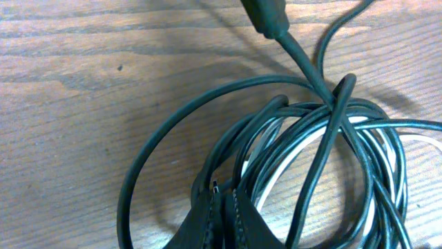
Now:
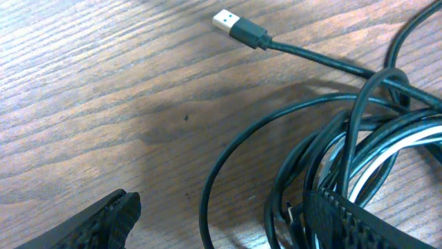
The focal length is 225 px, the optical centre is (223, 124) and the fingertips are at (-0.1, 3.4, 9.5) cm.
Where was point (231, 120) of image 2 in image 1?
[170, 80]
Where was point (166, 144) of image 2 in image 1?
[90, 91]
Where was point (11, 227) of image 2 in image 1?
out of view
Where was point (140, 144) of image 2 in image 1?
[58, 87]
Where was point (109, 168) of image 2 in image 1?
[12, 107]
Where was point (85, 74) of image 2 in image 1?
out of view
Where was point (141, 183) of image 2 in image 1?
[53, 131]
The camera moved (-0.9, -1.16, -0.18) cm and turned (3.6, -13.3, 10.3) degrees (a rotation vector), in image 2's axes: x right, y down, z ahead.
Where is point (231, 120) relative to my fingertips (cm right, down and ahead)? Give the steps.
In image 1: (170, 80)
Lens distortion: small
With the camera's turn undone = (170, 80) rotated by (-3.6, 13.3, -10.3) degrees = (218, 101)
Disparity in y = 101 - 120 = -19 px
Pixels from centre = 101 - 124 = -23 px
Depth = (focal length · move down - pixels from centre · move ahead) / disparity = (225 · (-1.16) - (-23) · (-0.18)) / (-19) = (-261 - 4.14) / (-19) = -265.14 / (-19) = 14.0 cm
Right of the camera = (x - centre x) · depth / focal length = (231 - 223) · 14.0 / 225 = 0.5 cm
Down from the camera = (y - centre y) · depth / focal length = (120 - 124) · 14.0 / 225 = -0.2 cm
From the fingertips = (right, down, depth) - fingertips = (0.5, -0.2, 14.0) - (-0.1, 3.4, 9.5) = (0.6, -3.6, 4.5) cm
Between the fingers? no
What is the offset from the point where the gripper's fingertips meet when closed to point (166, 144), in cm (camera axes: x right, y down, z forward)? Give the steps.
In image 1: (90, 91)
Lens distortion: small
With the camera's turn undone = (90, 91) rotated by (-3.6, 13.3, -10.3) degrees = (151, 125)
Disparity in y = 125 - 144 = -19 px
Pixels from centre = 125 - 124 = 1 px
Depth = (focal length · move down - pixels from centre · move ahead) / disparity = (225 · (-1.16) - 1 · (-0.18)) / (-19) = (-261 - (-0.18)) / (-19) = -260.82 / (-19) = 13.7 cm
Right of the camera = (x - centre x) · depth / focal length = (166 - 223) · 13.7 / 225 = -3.5 cm
Down from the camera = (y - centre y) · depth / focal length = (144 - 124) · 13.7 / 225 = 1.2 cm
From the fingertips = (right, down, depth) - fingertips = (-3.5, 1.2, 13.7) - (-0.1, 3.4, 9.5) = (-3.4, -2.2, 4.2) cm
Between the fingers? no
